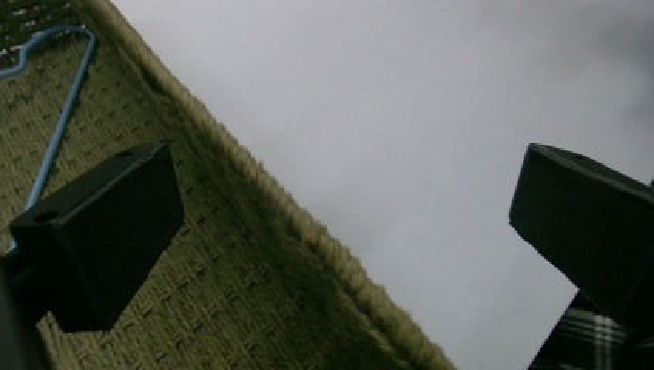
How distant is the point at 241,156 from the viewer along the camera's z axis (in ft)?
0.332

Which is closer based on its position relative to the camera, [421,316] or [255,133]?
[421,316]

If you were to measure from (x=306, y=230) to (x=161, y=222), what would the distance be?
0.035 meters

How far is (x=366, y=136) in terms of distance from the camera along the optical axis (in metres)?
0.260

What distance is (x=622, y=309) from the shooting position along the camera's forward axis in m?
0.064

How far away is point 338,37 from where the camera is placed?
32.4 centimetres

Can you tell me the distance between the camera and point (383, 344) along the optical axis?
0.259 ft

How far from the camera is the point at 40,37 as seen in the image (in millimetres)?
281

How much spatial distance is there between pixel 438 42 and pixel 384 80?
8.5 cm

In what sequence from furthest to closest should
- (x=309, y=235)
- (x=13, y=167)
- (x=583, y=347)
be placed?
1. (x=13, y=167)
2. (x=583, y=347)
3. (x=309, y=235)

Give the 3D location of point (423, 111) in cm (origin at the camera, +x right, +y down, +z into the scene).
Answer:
(8.0, -6.1, 27.9)

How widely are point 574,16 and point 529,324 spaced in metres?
0.364

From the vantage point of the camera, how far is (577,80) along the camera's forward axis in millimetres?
315

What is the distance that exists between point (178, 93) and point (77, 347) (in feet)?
0.489

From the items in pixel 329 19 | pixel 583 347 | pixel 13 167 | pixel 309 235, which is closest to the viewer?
pixel 309 235

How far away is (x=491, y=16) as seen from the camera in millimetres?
362

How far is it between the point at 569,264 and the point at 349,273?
50mm

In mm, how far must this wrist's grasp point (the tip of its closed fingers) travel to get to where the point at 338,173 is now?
132

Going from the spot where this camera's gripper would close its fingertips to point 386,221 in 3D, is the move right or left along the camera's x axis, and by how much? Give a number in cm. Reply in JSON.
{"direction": "right", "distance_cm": 3.4}

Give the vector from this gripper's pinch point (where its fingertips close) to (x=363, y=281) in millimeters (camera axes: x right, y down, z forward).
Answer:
(4, 28, -27)

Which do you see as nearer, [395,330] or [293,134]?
[395,330]

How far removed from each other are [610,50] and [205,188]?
41.8 centimetres

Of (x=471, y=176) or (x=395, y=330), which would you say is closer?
(x=395, y=330)

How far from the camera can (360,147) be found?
254mm

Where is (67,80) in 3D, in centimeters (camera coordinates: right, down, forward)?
(-21.1, -8.5, 27.0)

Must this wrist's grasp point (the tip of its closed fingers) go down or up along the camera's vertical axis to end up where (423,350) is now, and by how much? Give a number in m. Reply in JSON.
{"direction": "down", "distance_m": 0.041}

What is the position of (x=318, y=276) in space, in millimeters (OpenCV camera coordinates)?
(-3, 28, 101)
